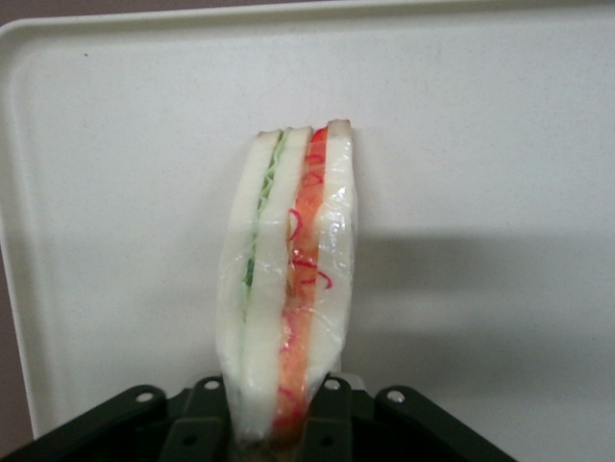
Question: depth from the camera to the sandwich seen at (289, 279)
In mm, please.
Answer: 126 millimeters

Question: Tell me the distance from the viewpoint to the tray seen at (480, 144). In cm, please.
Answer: 18 centimeters

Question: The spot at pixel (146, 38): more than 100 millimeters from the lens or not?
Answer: yes

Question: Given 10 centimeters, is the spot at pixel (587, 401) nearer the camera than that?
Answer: no

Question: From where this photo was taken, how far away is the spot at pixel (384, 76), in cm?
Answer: 18 centimeters

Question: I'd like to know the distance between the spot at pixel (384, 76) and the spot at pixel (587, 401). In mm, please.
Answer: 205 millimeters

